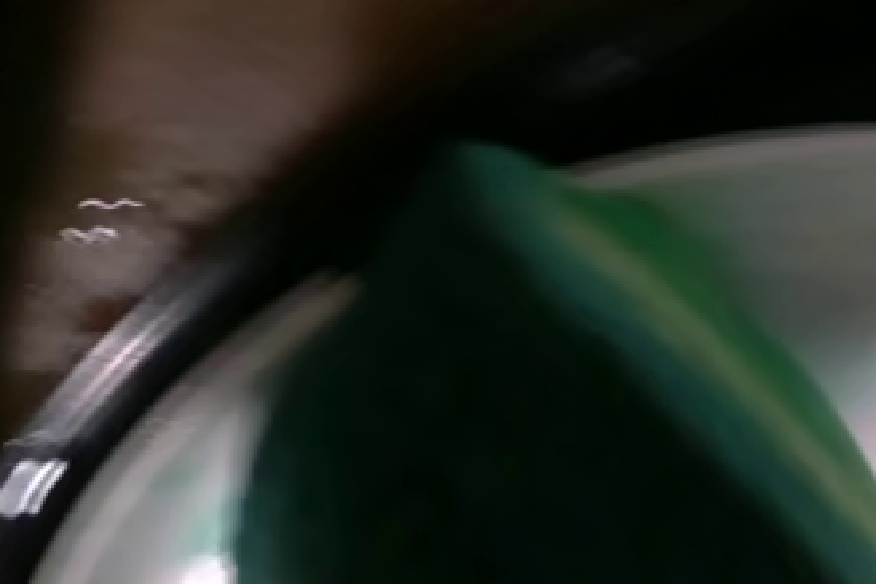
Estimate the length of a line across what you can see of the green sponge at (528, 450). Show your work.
Physical span ≈ 7.4 cm
Opposite edges: (257, 446), (859, 455)
Apparent span = sqrt((859 - 257)^2 + (455 - 446)^2) = 602 px
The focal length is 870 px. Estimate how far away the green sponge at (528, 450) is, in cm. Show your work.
Depth = focal length * physical span / apparent span = 870 * 7.4 / 602 = 10.7 cm
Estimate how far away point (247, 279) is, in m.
0.104
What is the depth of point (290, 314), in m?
0.106
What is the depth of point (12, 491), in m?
0.117
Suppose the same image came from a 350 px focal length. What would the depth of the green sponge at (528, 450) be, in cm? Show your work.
Depth = focal length * physical span / apparent span = 350 * 7.4 / 602 = 4.3 cm
